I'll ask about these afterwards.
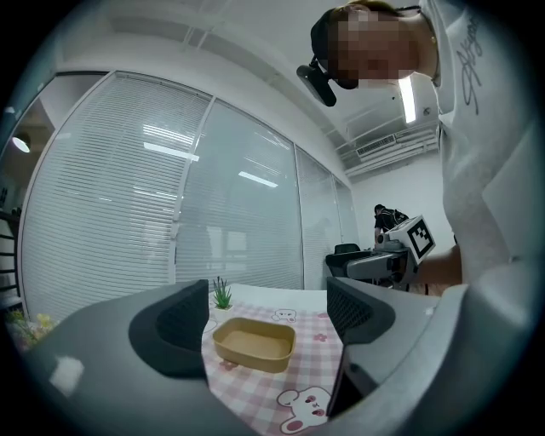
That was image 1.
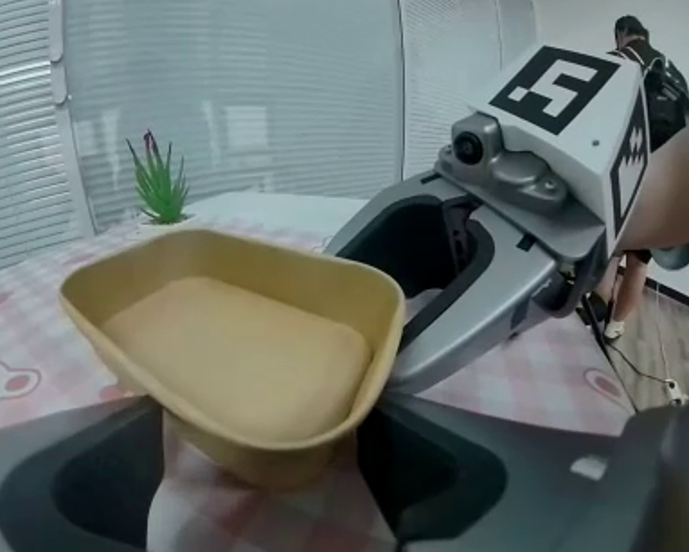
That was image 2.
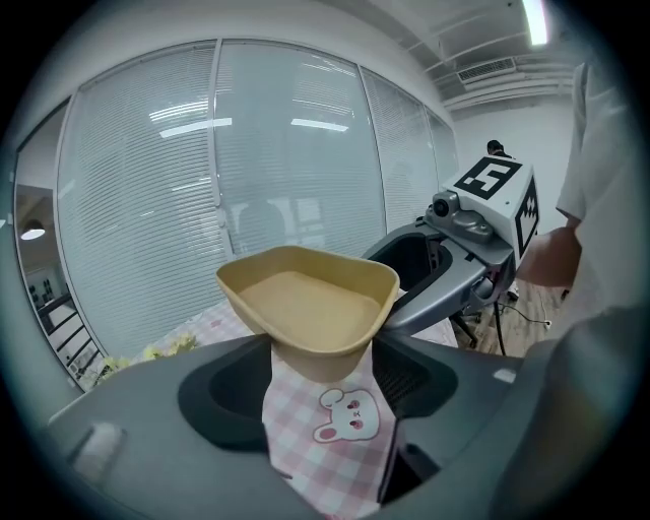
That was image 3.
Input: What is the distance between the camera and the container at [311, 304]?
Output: Approximately 0.13 m
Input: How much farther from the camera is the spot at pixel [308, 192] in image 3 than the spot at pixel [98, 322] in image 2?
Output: 0.72 m
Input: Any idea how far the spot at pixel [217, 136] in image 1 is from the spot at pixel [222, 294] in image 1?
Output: Approximately 1.07 m
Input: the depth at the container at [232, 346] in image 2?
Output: Approximately 0.12 m
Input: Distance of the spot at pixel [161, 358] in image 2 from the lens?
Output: Approximately 0.10 m
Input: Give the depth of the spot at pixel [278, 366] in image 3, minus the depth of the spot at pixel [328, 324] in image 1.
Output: -0.06 m
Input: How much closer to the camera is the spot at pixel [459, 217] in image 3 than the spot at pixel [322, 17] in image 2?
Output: 0.51 m
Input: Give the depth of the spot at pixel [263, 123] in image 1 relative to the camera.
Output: Approximately 1.26 m
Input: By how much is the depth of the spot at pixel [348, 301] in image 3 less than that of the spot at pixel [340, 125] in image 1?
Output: 2.05 m
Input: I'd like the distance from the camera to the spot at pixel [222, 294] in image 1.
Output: Approximately 0.35 m
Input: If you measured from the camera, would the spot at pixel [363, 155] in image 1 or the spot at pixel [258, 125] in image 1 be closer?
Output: The spot at pixel [258, 125] in image 1
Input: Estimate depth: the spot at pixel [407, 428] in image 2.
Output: Approximately 0.07 m
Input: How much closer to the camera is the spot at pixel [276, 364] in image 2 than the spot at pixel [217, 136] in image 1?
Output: 0.75 m
